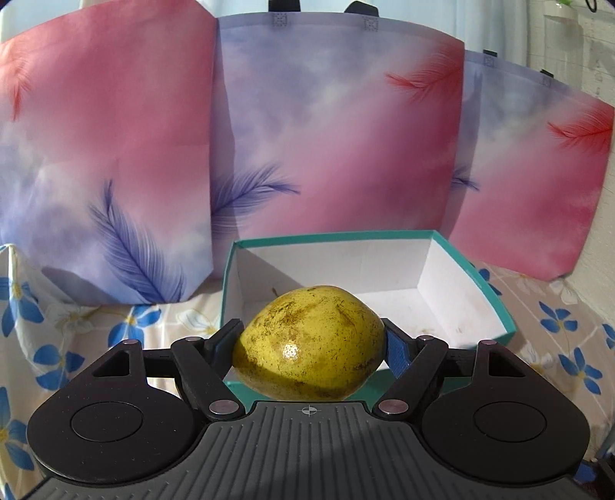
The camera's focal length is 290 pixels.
how far away is the surface at column 334, row 283 from the camera in this shot
Answer in a sentence. It's roughly 40.9 centimeters from the lens.
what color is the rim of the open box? teal green
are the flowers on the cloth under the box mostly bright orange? no, they're mostly blue and white
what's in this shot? A black gripper holds a mottled yellowish fruit in front of an open box on a floral cloth, with feather-print bags standing behind it.
